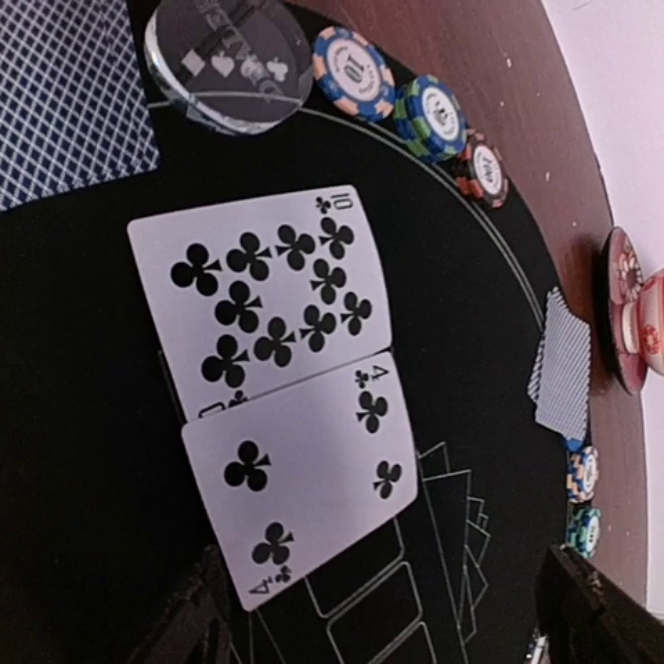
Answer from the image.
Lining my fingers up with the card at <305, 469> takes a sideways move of 25 mm left.
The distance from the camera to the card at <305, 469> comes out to 141 mm.
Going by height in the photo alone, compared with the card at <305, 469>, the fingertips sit lower.
